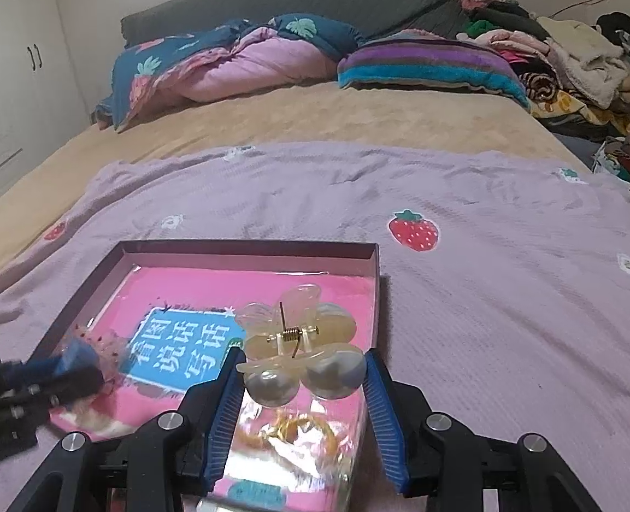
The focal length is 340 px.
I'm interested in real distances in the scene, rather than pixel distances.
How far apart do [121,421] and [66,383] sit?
99mm

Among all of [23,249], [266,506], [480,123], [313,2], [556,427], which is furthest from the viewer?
[313,2]

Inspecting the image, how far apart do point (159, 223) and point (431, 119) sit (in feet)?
1.967

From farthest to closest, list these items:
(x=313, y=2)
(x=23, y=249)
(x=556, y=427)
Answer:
1. (x=313, y=2)
2. (x=23, y=249)
3. (x=556, y=427)

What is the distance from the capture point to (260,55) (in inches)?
41.19

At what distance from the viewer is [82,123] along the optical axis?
2.161 metres

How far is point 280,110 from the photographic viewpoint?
2.808 ft

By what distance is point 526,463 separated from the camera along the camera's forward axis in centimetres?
5.7

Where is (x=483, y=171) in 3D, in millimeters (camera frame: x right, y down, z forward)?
(257, -132, 457)

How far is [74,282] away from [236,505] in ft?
1.151

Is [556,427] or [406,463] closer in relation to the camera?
[406,463]

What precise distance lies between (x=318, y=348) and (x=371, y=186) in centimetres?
36.1

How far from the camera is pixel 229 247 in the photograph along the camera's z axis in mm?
335

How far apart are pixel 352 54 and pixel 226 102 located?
466 millimetres

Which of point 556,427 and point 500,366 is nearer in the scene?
point 556,427

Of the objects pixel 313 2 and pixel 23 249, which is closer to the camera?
pixel 23 249

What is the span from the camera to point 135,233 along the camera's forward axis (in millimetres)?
418

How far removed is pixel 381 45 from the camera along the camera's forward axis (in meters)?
0.935

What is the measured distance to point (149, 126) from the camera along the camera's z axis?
40.76 inches

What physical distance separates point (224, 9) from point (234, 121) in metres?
1.315

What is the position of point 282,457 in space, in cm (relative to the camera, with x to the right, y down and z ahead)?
(-2.1, 13.1, 19.0)

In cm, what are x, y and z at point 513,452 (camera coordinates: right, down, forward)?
(5.3, 5.1, 6.6)

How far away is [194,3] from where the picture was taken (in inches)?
59.92
